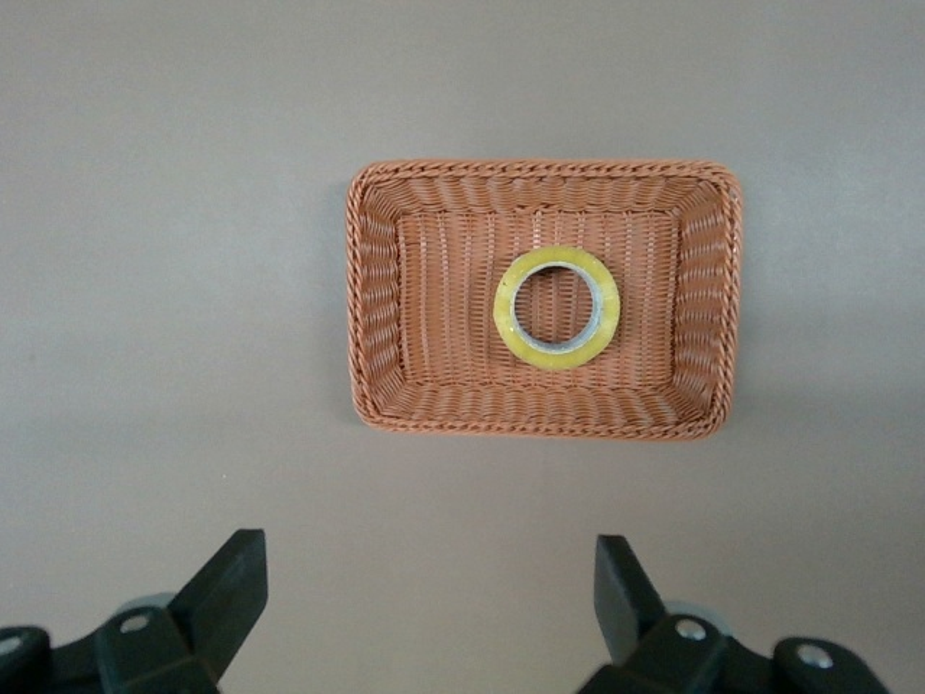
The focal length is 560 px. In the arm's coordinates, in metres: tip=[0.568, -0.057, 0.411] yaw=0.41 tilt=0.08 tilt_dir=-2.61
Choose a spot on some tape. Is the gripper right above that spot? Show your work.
Tape: at (573, 353)
Spot straight below the gripper: (488, 374)
Offset right in the image ≈ 0.082 m
Offset up in the image ≈ 0.025 m
Image right, in the arm's axes = (cos(yaw), sin(yaw)) = (cos(0.41), sin(0.41)) = (0.917, 0.399)
Image up, in the arm's axes = (-sin(yaw), cos(yaw)) = (-0.399, 0.917)
Move = offset right · image right + offset up · image up = 0.082 · (0.917, 0.399) + 0.025 · (-0.399, 0.917) = (0.065, 0.056) m
Target = tip + move = (0.568, -0.057) + (0.065, 0.056) = (0.633, -0.001) m
Distance to move = √(0.065² + 0.056²) = 0.086 m
Lined up (within 0.02 m)? 0.086 ≥ 0.02, so no
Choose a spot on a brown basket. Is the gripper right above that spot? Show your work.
Brown basket: at (438, 230)
Spot straight below the gripper: (488, 374)
Offset right in the image ≈ -0.046 m
Offset up in the image ≈ 0.144 m
Image right, in the arm's axes = (cos(yaw), sin(yaw)) = (cos(0.41), sin(0.41)) = (0.917, 0.399)
Image up, in the arm's axes = (-sin(yaw), cos(yaw)) = (-0.399, 0.917)
Move = offset right · image right + offset up · image up = -0.046 · (0.917, 0.399) + 0.144 · (-0.399, 0.917) = (-0.100, 0.114) m
Target = tip + move = (0.568, -0.057) + (-0.100, 0.114) = (0.468, 0.057) m
Distance to move = √((-0.100)² + 0.114²) = 0.152 m
Lined up (within 0.02 m)? 0.152 ≥ 0.02, so no
